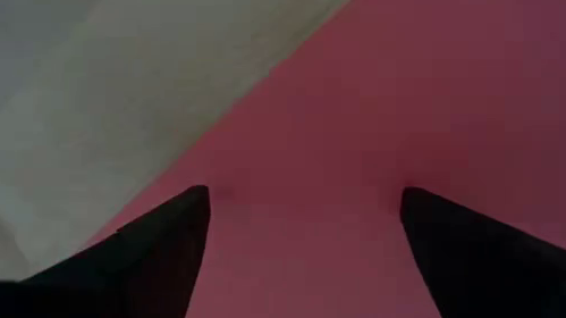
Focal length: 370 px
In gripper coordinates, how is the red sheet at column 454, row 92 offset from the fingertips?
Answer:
40 millimetres right; 33 millimetres up; 2 millimetres forward
